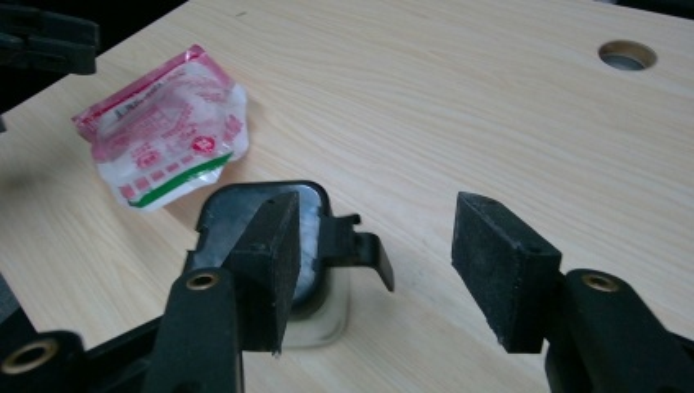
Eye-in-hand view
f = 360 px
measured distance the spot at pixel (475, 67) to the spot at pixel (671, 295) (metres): 0.253
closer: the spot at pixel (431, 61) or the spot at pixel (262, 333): spot at pixel (262, 333)
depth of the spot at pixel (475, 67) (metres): 0.368
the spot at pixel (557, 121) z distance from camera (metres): 0.314
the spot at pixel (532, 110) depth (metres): 0.326
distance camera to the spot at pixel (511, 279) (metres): 0.072
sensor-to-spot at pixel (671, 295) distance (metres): 0.225
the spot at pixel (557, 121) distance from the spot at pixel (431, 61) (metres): 0.142
